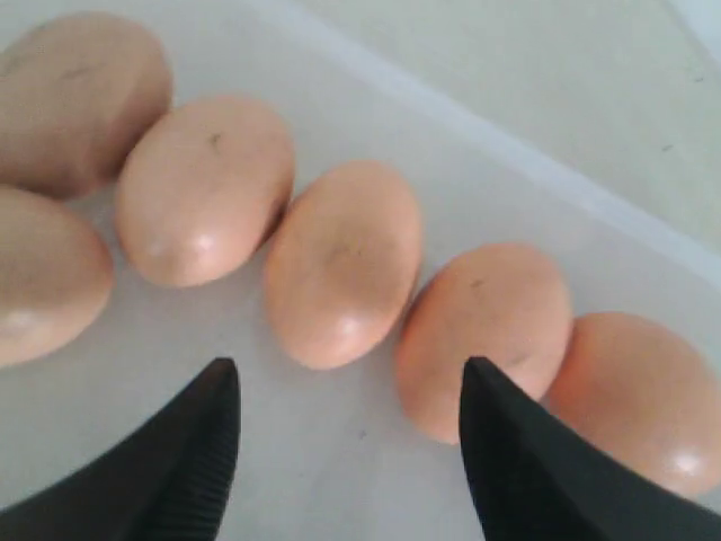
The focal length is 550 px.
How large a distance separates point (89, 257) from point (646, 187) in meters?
0.204

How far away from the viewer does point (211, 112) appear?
14.3 centimetres

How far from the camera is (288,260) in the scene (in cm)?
14.3

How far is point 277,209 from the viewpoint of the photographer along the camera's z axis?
0.152 meters

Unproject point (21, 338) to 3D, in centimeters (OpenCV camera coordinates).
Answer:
(-7.4, 2.0, 12.4)

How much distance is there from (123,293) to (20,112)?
5.9 centimetres

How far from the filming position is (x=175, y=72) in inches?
7.76

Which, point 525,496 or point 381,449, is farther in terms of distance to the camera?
point 381,449

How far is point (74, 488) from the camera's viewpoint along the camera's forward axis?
0.230 ft

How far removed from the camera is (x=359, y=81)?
0.212 meters

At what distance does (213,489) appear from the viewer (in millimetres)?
88

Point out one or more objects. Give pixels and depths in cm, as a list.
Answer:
- flanking egg (203, 187): 13.9 cm

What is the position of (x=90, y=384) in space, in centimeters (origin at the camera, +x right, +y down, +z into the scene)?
(-7.5, 3.8, 15.7)

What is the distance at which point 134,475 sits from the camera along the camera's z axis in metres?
0.074

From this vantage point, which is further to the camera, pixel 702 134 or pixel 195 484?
pixel 702 134

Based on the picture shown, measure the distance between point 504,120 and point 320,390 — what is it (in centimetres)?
12.8

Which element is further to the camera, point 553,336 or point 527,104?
point 527,104

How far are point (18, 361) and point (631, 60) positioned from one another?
25.4 centimetres
